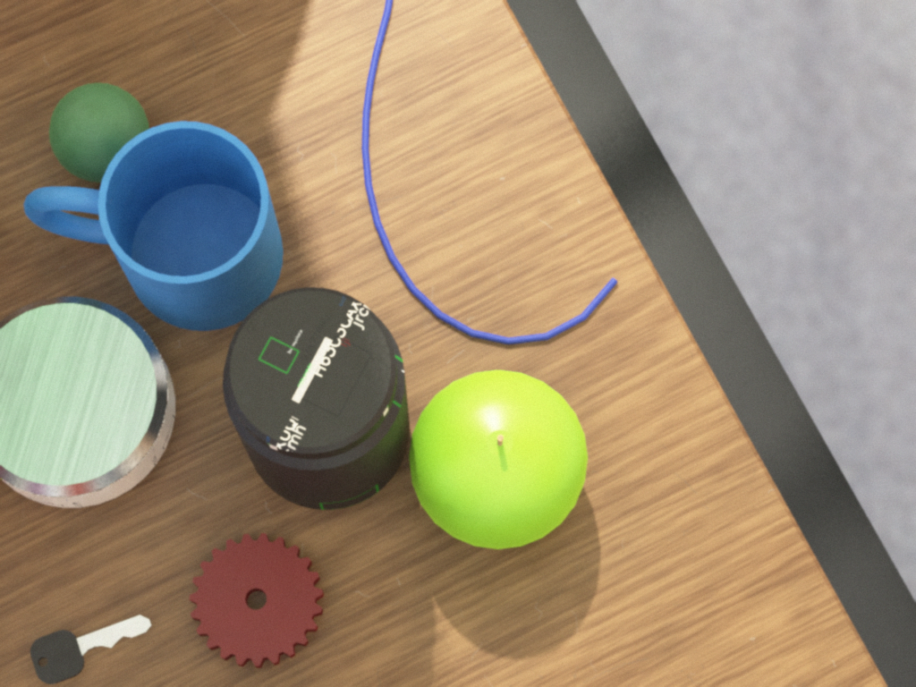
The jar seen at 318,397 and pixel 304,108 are 0.196 m apart.
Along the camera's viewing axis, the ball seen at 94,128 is 0.897 m out.
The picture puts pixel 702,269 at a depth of 1.786 m.
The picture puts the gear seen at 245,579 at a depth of 0.884 m.
